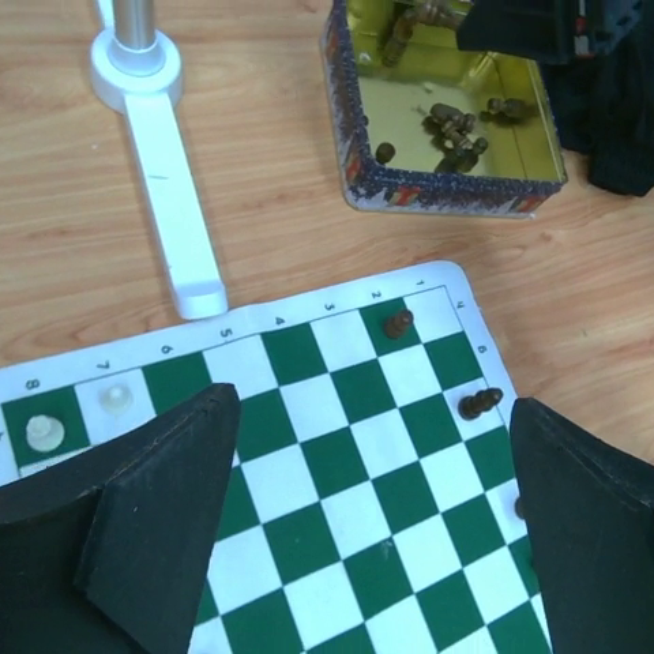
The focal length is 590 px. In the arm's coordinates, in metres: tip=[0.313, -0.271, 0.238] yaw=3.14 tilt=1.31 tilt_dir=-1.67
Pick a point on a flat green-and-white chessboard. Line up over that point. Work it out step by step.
Flat green-and-white chessboard: at (333, 545)
Going straight down, the gripper lands at: (244, 510)
Gap right in the image ≈ 0.055 m
Gap up in the image ≈ -0.017 m
Image right, in the arm's axes = (cos(yaw), sin(yaw)) = (cos(3.14), sin(3.14)) = (-1.000, 0.002)
Image up, in the arm's axes = (-sin(yaw), cos(yaw)) = (-0.002, -1.000)
Move = gap right × image right + gap up × image up = 0.055 × (-1.000, 0.002) + (-0.017) × (-0.002, -1.000) = (-0.055, 0.017) m
Target = tip + move = (0.313, -0.271) + (-0.055, 0.017) = (0.258, -0.254) m
Distance to move = √((-0.055)² + 0.017²) = 0.058 m
Lined up to begin with (within 0.02 m)? 0.058 ≥ 0.02, so no
